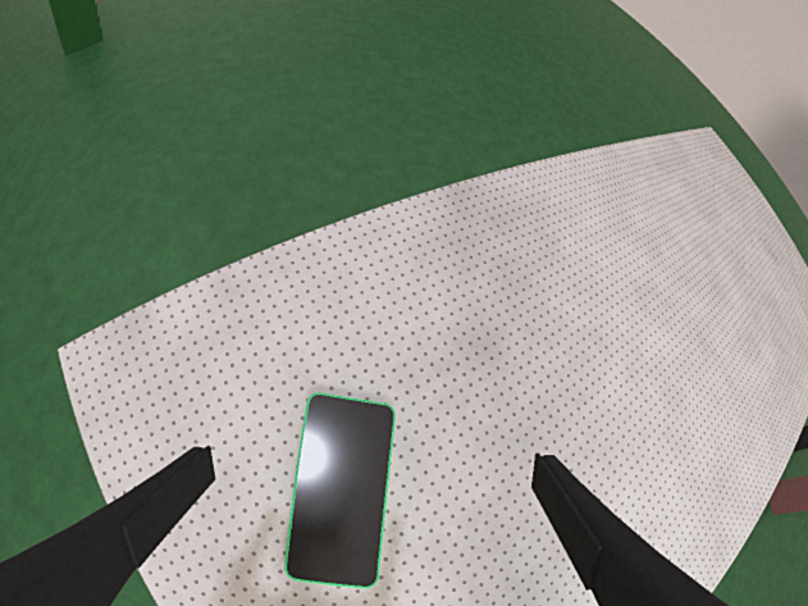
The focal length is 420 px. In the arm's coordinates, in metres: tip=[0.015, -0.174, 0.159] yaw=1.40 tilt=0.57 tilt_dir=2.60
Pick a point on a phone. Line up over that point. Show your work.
Phone: pixel (341, 492)
Going straight down, the gripper lands at: (328, 485)
Offset right in the image ≈ 0.010 m
Offset up in the image ≈ -0.005 m
Image right, in the arm's axes = (cos(yaw), sin(yaw)) = (cos(1.40), sin(1.40)) = (0.170, 0.985)
Image up, in the arm's axes = (-sin(yaw), cos(yaw)) = (-0.985, 0.170)
Move = offset right × image right + offset up × image up = 0.010 × (0.170, 0.985) + (-0.005) × (-0.985, 0.170) = (0.007, 0.009) m
New position = tip + move = (0.015, -0.174) + (0.007, 0.009) = (0.022, -0.165) m
Length of the move = √(0.007² + 0.009²) = 0.011 m
Already lined up (within 0.02 m)? 0.011 < 0.02, so yes
